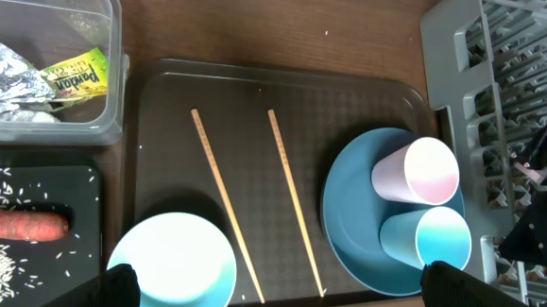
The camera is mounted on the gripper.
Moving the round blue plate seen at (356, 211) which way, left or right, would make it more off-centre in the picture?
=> right
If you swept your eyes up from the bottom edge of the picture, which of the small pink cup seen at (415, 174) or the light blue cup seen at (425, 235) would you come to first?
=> the light blue cup
